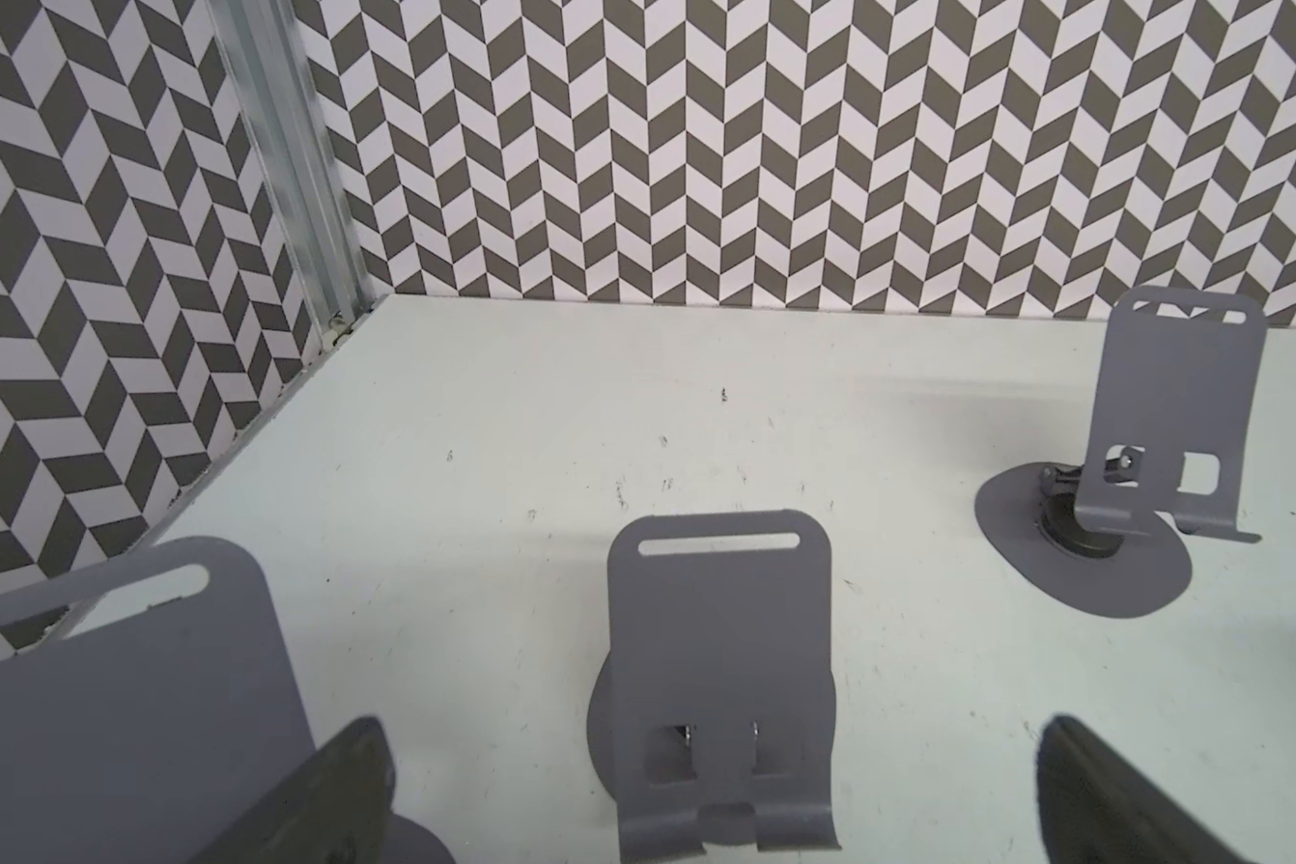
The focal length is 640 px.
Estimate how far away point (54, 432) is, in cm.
30.2
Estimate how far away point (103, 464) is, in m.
0.327
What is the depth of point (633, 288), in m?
0.492
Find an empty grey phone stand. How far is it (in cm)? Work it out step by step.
Pixel: (718, 679)
Opposite edges: (705, 514), (716, 843)
Size in pixels = sqrt((716 - 705)^2 + (843 - 514)^2) = 329 px
Physical size ≈ 8.5 cm
Distance from the camera = focal length * physical size / size in pixels = 640 * 8.5 / 329 = 16.5 cm
